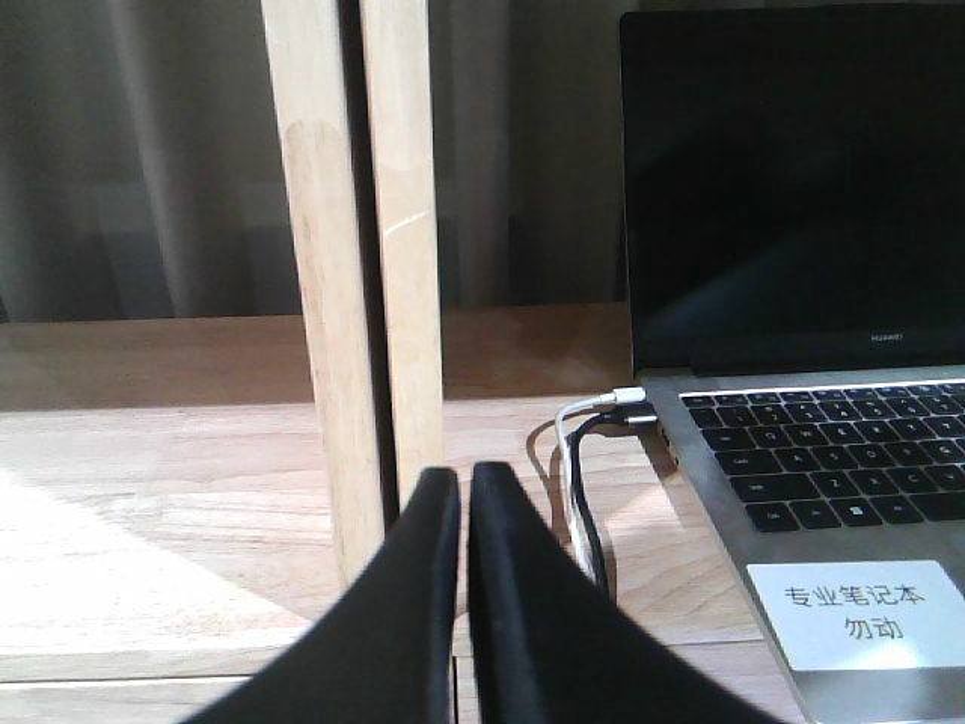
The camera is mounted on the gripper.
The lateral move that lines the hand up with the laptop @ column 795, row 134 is 20.0 cm right.
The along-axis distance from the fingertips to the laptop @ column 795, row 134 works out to 35.1 cm.
